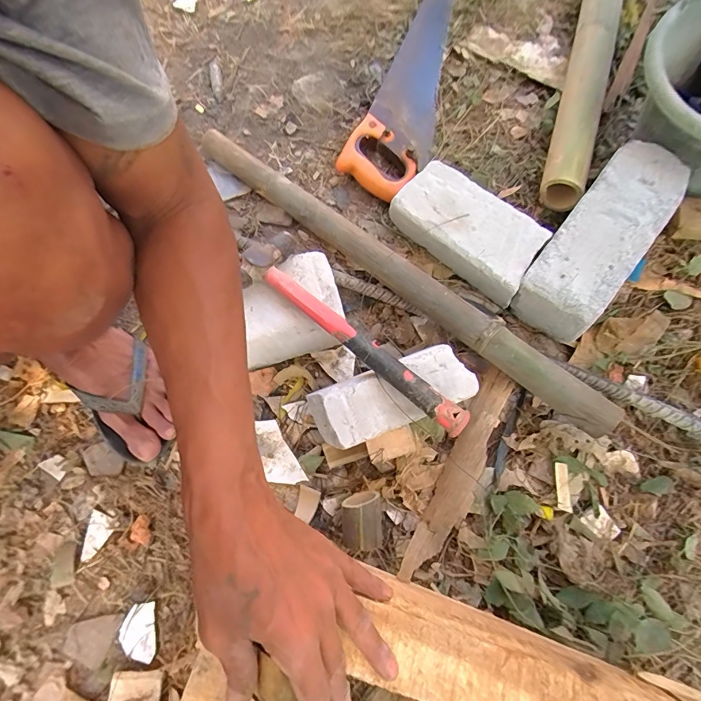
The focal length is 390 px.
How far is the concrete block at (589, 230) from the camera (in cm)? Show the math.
Edge pixels: (670, 152), (537, 329)
Real size ≈ 28.7 cm
Size in the image = √((670 − 537)² + (329 − 152)²) = 221 px
Depth = focal length × real size / size in the image = 390 × 28.7 / 221 = 50.6 cm
